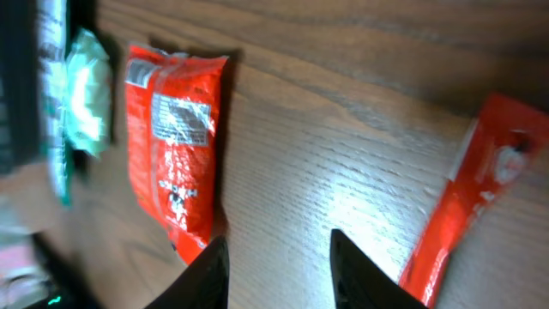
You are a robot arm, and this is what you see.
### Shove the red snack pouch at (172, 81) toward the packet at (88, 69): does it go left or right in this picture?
Left.

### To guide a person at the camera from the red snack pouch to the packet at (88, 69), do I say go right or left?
Left.

